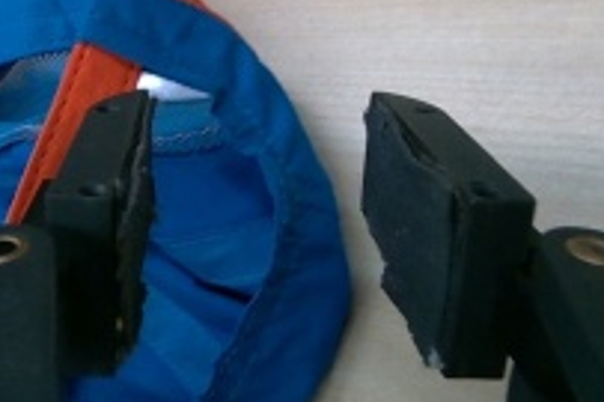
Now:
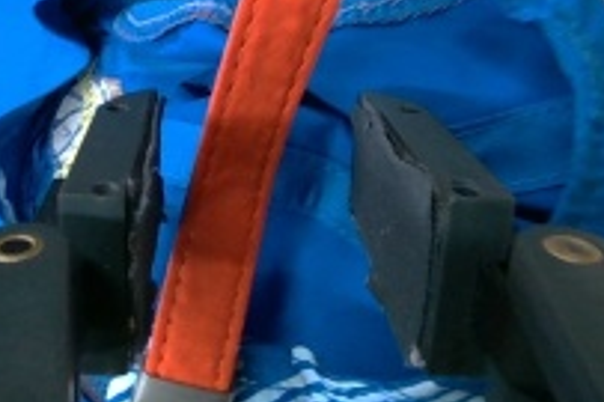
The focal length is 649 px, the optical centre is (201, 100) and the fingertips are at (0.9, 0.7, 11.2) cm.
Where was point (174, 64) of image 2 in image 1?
[7, 177]
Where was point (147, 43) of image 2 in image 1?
out of view
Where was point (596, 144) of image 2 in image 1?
[288, 244]
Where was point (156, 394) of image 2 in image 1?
out of view
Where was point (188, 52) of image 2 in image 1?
[17, 166]
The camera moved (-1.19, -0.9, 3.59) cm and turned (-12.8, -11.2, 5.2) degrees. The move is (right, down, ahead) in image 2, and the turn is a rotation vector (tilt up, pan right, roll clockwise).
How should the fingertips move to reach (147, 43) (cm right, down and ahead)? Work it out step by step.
In image 1: out of view, so can't triangulate
Estimated depth ≈ 18.6 cm
Right of the camera = (x - centre x) × depth / focal length = (147 - 201) × 18.6 / 649 = -1.5 cm
Down from the camera = (y - centre y) × depth / focal length = (43 - 100) × 18.6 / 649 = -1.6 cm
Offset = (right, down, depth) - fingertips = (-1.5, -1.6, 18.6) - (0.9, 0.7, 11.2) = (-2.4, -2.3, 7.4) cm
Would closing now pinch that exact spot? no
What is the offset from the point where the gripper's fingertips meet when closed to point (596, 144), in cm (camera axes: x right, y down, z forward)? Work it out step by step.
In image 1: (288, 244)
Lens distortion: small
With the camera's turn undone = (288, 244) rotated by (12.8, 11.2, -5.2) degrees = (426, 85)
Disparity in x = 426 - 596 = -170 px
Pixels from centre = 426 - 201 = 225 px
Depth = (focal length × move right - pixels from centre × move ahead) / disparity = (649 × (-1.19) - 225 × 3.59) / (-170) = (-772.31 - 807.75) / (-170) = -1580.06 / (-170) = 9.3 cm
Right of the camera = (x - centre x) × depth / focal length = (596 - 201) × 9.3 / 649 = 5.7 cm
Down from the camera = (y - centre y) × depth / focal length = (144 - 100) × 9.3 / 649 = 0.6 cm
Offset = (right, down, depth) - fingertips = (5.7, 0.6, 9.3) - (0.9, 0.7, 11.2) = (4.8, -0.1, -1.9) cm
Would closing now pinch that exact spot? maybe
